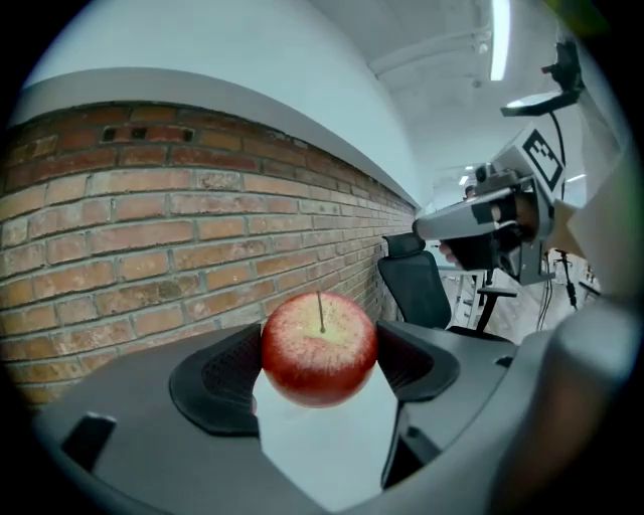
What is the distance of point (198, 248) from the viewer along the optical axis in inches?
10.69

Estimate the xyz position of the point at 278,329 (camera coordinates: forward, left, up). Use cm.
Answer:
(7.2, 2.2, -3.8)

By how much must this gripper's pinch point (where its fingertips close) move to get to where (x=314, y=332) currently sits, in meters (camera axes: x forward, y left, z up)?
(-0.040, 0.012, 0.015)

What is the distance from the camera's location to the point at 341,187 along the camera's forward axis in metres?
0.66

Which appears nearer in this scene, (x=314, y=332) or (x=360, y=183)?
(x=314, y=332)

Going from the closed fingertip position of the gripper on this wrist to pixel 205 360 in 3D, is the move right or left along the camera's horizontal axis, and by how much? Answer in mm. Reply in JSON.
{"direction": "left", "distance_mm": 49}

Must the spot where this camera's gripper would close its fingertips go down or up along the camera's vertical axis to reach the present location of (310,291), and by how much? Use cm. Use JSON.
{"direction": "down", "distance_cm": 7.3}

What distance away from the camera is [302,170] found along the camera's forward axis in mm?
484

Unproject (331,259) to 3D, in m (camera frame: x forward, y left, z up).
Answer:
(0.607, -0.040, -0.015)

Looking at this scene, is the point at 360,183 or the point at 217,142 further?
the point at 360,183

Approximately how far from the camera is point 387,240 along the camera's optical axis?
860 millimetres

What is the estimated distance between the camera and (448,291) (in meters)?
2.27

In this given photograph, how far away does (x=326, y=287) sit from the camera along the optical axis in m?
0.58

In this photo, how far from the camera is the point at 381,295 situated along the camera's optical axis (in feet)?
3.47

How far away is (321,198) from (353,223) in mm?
246

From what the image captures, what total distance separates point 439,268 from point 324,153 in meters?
1.36

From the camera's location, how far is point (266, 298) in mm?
394

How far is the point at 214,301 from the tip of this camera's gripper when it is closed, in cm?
31.4

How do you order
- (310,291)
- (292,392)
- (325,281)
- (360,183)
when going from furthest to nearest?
(360,183), (325,281), (310,291), (292,392)

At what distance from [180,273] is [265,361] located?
0.31 meters

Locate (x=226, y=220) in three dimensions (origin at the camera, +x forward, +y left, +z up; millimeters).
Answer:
(317, 221, 80)

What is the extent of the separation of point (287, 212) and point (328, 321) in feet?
1.38

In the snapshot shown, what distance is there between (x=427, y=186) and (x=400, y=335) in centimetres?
334.6

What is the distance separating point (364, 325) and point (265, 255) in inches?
14.33

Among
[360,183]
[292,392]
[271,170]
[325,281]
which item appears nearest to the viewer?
[292,392]

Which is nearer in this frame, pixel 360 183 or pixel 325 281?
pixel 325 281

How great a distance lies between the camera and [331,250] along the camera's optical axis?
607 millimetres
